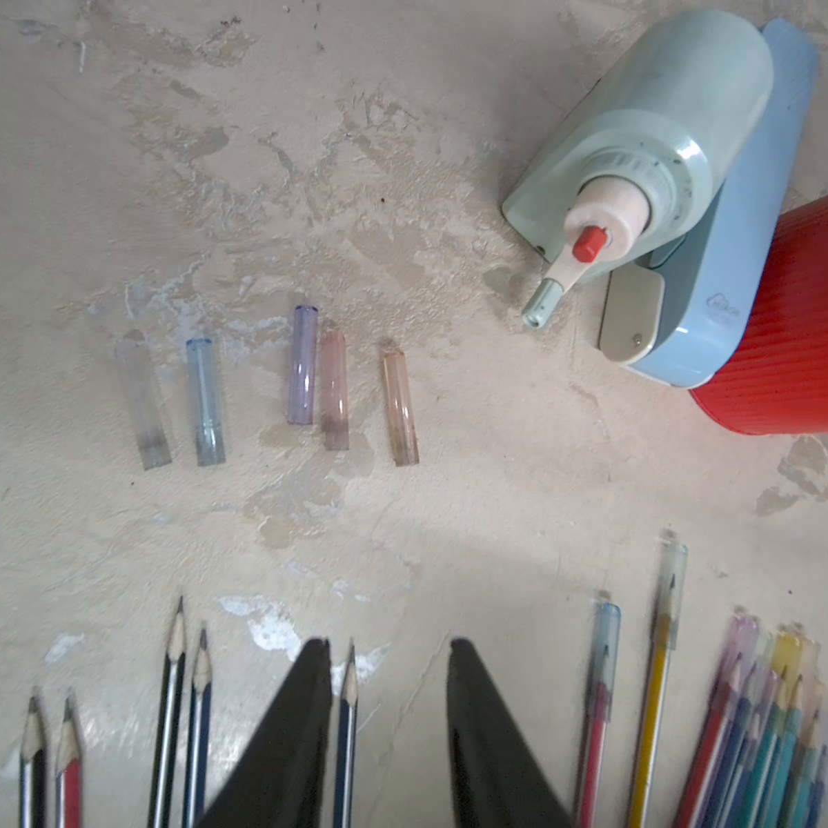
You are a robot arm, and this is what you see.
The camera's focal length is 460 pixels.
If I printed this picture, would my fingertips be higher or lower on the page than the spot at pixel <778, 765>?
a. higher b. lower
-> a.
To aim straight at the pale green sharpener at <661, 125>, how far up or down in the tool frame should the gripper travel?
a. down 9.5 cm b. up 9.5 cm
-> b.
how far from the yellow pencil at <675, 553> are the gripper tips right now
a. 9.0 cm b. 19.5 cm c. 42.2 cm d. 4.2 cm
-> b.
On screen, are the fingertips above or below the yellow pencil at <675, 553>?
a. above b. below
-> b.
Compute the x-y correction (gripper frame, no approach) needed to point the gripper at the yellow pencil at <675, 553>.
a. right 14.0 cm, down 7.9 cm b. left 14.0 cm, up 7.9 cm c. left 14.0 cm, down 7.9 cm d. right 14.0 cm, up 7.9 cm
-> a.
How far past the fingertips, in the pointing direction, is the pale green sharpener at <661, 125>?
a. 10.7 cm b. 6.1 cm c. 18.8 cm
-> a.
